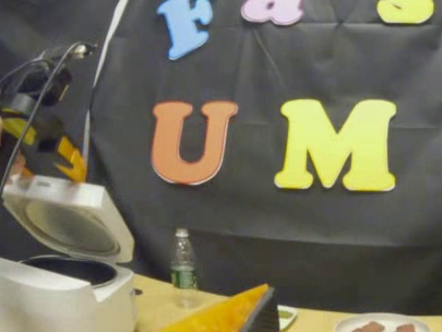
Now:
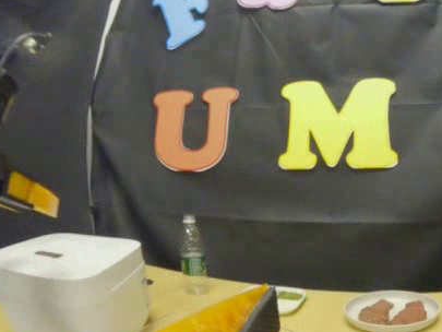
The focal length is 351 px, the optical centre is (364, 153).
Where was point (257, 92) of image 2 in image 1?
[256, 107]
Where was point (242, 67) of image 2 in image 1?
[243, 81]
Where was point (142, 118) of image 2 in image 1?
[140, 127]
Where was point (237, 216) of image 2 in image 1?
[230, 232]
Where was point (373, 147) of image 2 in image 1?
[371, 169]
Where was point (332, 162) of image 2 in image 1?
[328, 182]
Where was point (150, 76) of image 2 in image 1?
[150, 86]
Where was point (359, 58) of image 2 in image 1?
[360, 78]
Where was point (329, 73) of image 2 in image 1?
[329, 92]
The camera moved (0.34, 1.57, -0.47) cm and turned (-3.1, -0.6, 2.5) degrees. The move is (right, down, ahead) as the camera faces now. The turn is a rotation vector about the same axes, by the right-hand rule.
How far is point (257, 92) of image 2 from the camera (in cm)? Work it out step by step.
In image 1: (256, 107)
Lens distortion: too large to triangulate
Depth by eye ≈ 108.3 cm
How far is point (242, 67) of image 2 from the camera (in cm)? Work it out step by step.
In image 1: (243, 81)
Lens distortion: too large to triangulate
Depth by eye ≈ 110.1 cm
